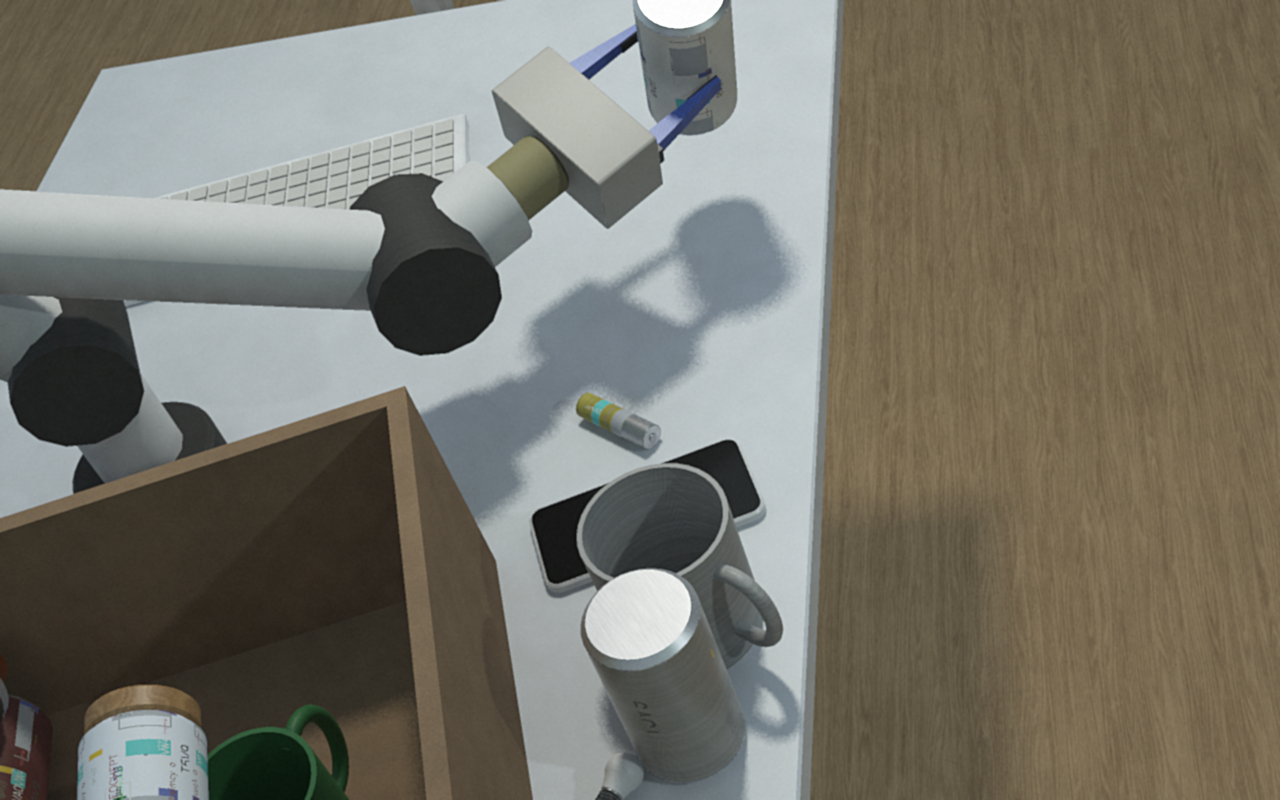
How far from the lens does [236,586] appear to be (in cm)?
106.4

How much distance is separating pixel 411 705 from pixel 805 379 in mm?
344

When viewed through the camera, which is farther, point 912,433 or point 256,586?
point 912,433

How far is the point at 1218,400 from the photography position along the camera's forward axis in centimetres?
223.5

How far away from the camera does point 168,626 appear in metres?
1.078

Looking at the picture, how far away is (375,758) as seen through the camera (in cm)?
102.1

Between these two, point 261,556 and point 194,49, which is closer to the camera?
point 261,556

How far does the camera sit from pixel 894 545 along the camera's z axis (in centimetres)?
221.0

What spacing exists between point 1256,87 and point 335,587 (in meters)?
2.041

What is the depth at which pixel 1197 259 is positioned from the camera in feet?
7.940

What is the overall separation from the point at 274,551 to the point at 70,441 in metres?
0.193

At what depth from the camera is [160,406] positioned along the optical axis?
1.199m

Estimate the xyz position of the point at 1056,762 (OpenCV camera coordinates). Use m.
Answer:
(0.481, 0.418, 1.936)

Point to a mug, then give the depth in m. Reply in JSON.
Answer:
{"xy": [672, 538], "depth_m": 1.042}

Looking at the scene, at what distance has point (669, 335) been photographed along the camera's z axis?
1.215 meters

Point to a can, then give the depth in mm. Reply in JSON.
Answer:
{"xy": [687, 57], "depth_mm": 1128}

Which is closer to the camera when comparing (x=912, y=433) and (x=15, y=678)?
(x=15, y=678)

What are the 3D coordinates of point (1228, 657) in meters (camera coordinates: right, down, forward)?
(0.691, 0.302, 1.970)

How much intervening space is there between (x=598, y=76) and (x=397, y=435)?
59.6 centimetres
